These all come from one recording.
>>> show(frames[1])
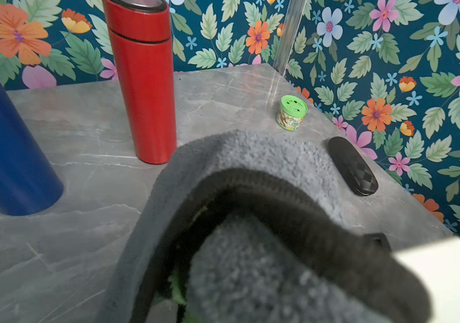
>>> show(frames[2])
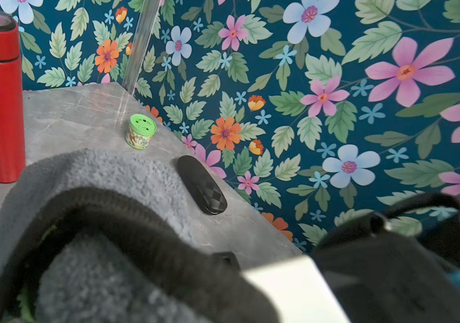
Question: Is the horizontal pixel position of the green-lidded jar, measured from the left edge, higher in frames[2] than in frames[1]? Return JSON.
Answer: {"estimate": "no"}

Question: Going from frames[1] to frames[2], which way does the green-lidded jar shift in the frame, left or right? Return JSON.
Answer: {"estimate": "left"}

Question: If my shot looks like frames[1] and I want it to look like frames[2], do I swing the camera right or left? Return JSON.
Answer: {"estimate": "right"}

